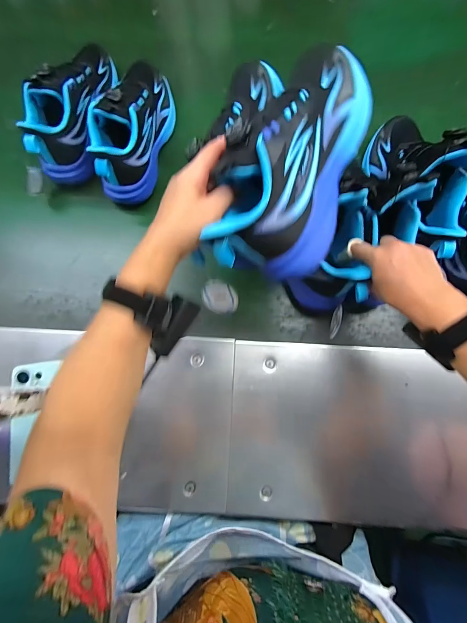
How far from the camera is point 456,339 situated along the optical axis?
29.4 cm

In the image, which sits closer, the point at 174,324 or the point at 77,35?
the point at 174,324

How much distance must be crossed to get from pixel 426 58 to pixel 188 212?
631 millimetres

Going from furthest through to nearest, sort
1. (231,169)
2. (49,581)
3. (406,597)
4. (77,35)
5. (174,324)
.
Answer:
(406,597), (77,35), (174,324), (231,169), (49,581)

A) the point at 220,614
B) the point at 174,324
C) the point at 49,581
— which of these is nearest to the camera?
the point at 49,581

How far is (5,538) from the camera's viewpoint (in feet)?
0.589

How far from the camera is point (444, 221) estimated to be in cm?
42.2

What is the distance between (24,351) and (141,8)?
34.70 inches

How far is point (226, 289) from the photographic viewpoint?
37.8cm

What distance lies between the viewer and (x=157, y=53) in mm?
856

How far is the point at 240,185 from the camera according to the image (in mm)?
309

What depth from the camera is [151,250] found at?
0.266 meters

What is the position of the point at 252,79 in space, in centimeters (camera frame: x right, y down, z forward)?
(2.3, -28.1, 35.7)

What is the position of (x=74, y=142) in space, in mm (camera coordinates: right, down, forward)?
(-252, -268, 468)

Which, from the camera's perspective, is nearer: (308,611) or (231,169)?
(308,611)

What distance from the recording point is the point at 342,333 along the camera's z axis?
46.6 cm

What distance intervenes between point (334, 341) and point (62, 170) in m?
0.521

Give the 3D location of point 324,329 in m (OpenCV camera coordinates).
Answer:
(0.142, 0.029, 0.460)

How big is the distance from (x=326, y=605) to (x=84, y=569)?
0.164m

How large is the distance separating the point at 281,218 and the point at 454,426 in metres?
0.406

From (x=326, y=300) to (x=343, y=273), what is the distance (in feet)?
0.254

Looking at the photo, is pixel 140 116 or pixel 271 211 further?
pixel 140 116

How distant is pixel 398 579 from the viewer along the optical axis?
2.820 feet
